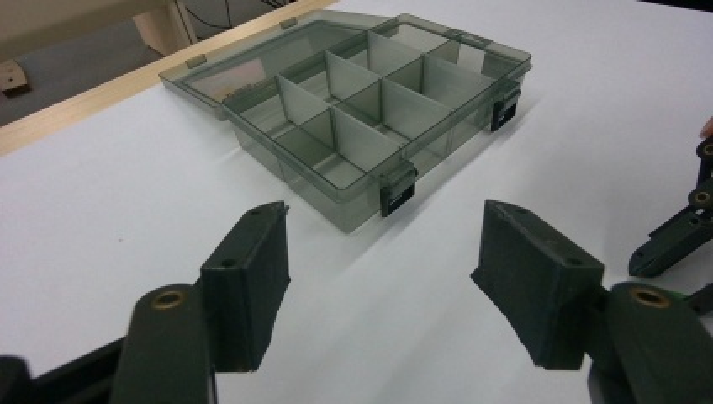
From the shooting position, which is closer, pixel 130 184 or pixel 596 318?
pixel 596 318

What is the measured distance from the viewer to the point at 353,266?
0.685 feet

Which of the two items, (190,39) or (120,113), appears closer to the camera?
(120,113)

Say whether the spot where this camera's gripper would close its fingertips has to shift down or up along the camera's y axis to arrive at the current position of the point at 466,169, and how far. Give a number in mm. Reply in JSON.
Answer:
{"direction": "up", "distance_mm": 31}

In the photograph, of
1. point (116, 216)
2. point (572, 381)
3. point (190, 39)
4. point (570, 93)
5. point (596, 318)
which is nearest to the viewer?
point (596, 318)

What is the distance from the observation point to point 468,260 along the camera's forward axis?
0.207 meters

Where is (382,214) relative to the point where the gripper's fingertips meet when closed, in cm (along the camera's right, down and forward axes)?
(0.7, 0.0, 10.9)

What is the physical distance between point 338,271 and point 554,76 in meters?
0.276

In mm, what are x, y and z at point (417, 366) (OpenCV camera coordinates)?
(29, 77, 171)

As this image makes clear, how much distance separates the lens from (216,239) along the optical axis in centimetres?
22.7

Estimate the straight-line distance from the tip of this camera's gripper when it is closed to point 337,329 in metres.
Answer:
0.093

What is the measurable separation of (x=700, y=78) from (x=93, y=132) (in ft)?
1.748

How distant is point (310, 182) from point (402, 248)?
66 millimetres

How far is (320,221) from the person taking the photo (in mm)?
233

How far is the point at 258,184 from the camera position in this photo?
258 mm

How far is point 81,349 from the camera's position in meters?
0.184

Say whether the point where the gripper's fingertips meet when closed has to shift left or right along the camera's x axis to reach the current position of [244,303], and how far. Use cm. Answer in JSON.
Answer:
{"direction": "left", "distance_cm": 3.1}

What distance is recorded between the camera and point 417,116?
0.848 ft

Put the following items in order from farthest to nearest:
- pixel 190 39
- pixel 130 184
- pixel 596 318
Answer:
pixel 190 39
pixel 130 184
pixel 596 318

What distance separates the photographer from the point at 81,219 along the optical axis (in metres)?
0.245

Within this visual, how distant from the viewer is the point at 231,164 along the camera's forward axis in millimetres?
274

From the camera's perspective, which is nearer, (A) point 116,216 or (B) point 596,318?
(B) point 596,318

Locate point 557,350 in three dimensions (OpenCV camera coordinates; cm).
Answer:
(4.1, 3.1, 7.4)

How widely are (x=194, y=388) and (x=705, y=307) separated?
0.217 meters

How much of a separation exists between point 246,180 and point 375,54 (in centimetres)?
16.1

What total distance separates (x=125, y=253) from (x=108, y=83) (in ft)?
0.938

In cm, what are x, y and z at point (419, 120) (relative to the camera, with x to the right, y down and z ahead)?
(4.5, -5.8, 25.9)
